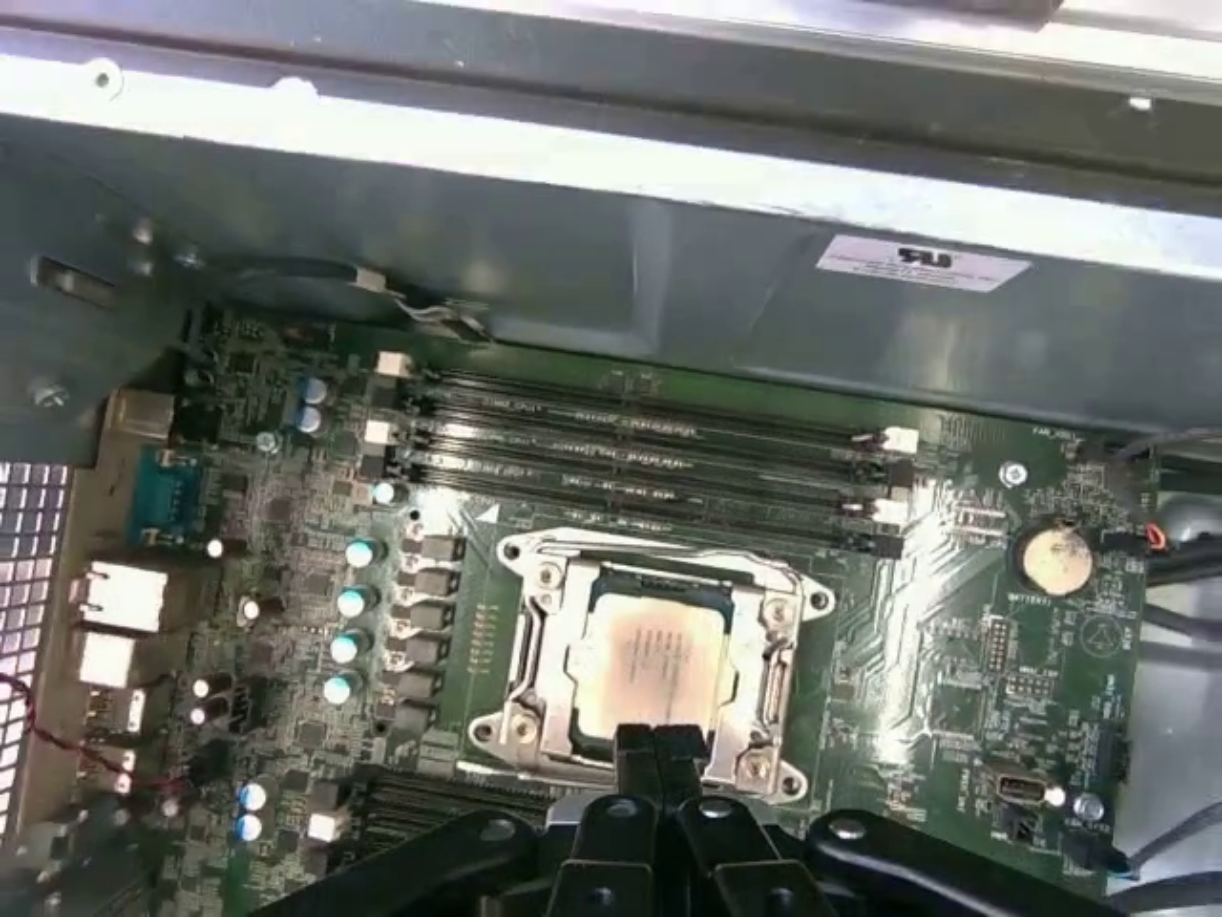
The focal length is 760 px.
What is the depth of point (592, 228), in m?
0.135
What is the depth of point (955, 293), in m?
0.132
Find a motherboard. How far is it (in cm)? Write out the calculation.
Position in the image: (485, 554)
Edge pixels: (199, 613), (1142, 589)
Apparent size = √((1142 - 199)² + (613 - 589)²) = 943 px
True size ≈ 29.1 cm
Depth = focal length × true size / apparent size = 760 × 29.1 / 943 = 23.5 cm
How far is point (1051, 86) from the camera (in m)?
0.082
